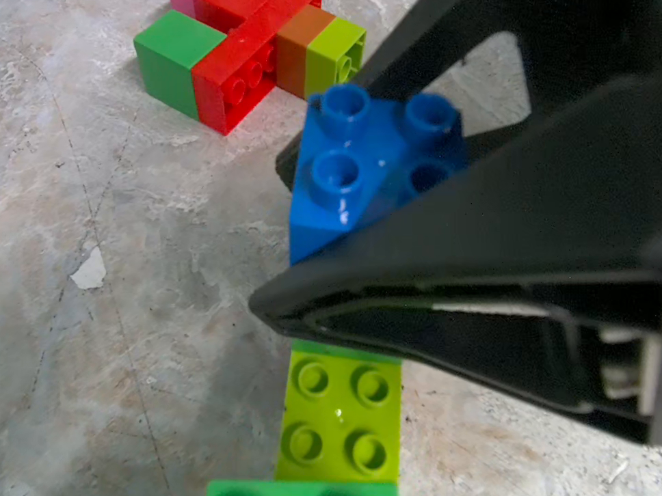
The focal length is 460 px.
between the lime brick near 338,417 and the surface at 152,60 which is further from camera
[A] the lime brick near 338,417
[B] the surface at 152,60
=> [B]
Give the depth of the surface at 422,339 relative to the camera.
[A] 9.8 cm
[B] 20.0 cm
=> [A]
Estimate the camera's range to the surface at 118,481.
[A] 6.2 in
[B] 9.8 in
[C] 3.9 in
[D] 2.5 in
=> [A]
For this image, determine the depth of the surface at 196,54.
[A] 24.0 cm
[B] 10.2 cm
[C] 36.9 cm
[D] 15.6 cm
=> [A]
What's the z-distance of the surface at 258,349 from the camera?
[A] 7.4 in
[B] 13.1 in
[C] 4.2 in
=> [A]
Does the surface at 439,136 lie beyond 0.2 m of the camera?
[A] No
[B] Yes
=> [A]
